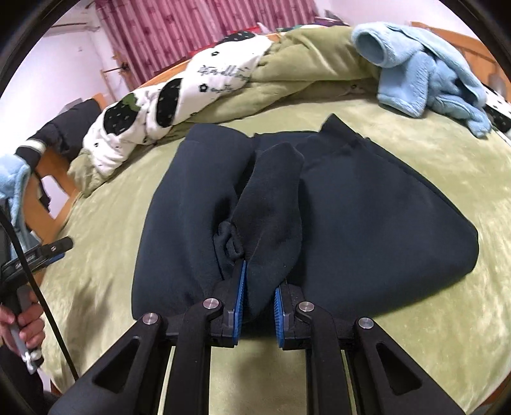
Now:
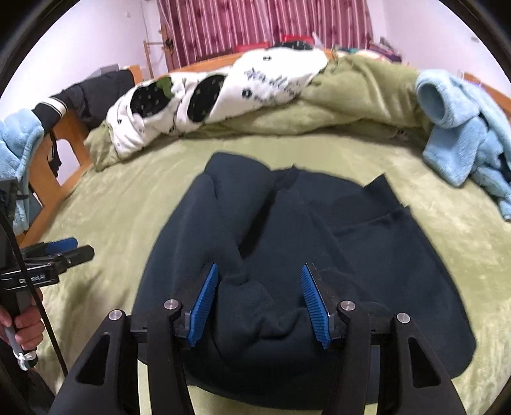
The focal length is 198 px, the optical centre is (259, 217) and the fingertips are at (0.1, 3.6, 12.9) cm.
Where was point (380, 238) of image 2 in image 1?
[344, 165]
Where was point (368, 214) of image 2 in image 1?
[327, 148]
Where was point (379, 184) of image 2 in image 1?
[332, 123]
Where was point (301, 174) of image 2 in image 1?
[264, 136]
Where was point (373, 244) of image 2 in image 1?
[338, 171]
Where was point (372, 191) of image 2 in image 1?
[327, 131]
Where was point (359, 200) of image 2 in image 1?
[316, 140]
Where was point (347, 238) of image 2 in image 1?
[312, 171]
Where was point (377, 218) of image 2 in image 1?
[336, 150]
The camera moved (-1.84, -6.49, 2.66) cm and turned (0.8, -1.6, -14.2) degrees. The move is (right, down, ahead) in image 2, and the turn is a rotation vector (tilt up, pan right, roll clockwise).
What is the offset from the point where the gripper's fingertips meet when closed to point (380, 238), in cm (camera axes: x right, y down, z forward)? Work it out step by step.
Match in image 1: (344, 165)
Lens distortion: too large to triangulate
Depth ≈ 22.6 cm
Right of the camera ≈ 16.1 cm
Down from the camera ≈ 2.8 cm
From the fingertips = (right, down, depth) - fingertips = (16.1, 2.8, 22.6) - (0.1, 3.6, 12.9) = (16.0, -0.8, 9.7) cm
Would closing now pinch that exact spot? no
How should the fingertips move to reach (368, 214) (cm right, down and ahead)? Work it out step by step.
Match in image 1: (327, 148)
Lens distortion: too large to triangulate
Depth ≈ 25.3 cm
Right of the camera ≈ 15.6 cm
Down from the camera ≈ -0.5 cm
From the fingertips = (right, down, depth) - fingertips = (15.6, -0.5, 25.3) - (0.1, 3.6, 12.9) = (15.5, -4.1, 12.4) cm
Would closing now pinch that exact spot? no
